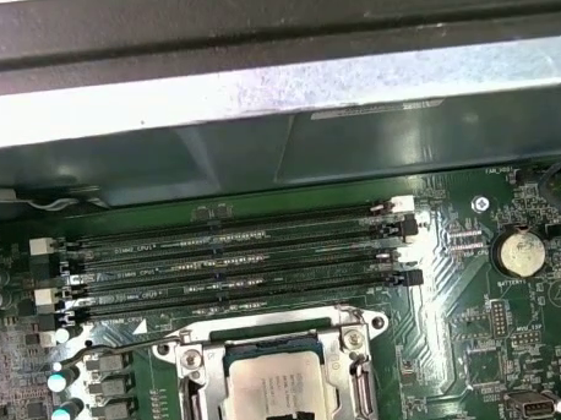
Compute the depth of point (251, 415) in camera coordinates. (Unit: mm)
197mm.

Compute the depth of point (129, 317) in camera coordinates. (Unit: mm)
205mm.

Compute the depth of point (292, 328) in camera coordinates. (Unit: mm)
206mm.

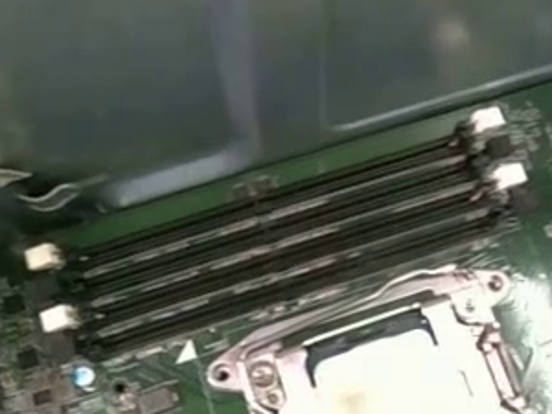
Compute the depth of point (275, 61) in camera coordinates. (Unit: mm)
200mm.

Compute the depth of point (271, 201) in camera coordinates. (Unit: mm)
245mm.

Compute the depth of point (506, 376) in camera coordinates. (Unit: mm)
222mm.

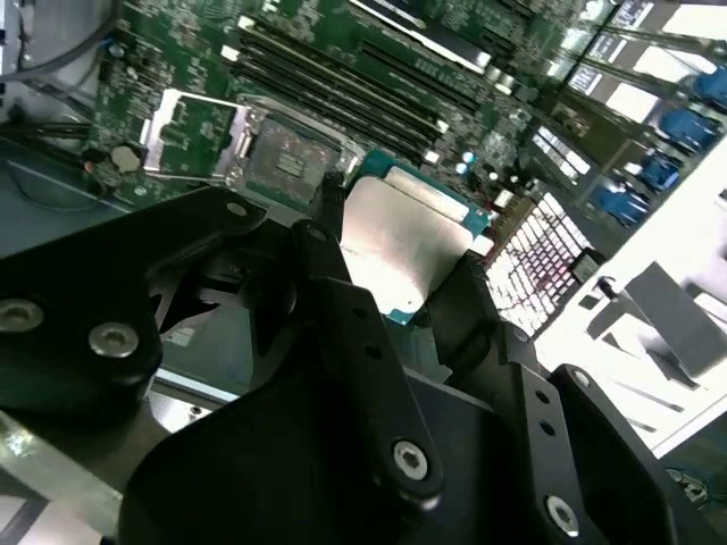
Compute the depth of point (431, 400) in camera coordinates. (Unit: mm)
83mm.

Compute the depth of point (150, 66) in camera coordinates. (Unit: mm)
304mm.

Compute the depth of point (660, 509) in camera coordinates. (Unit: mm)
78mm.

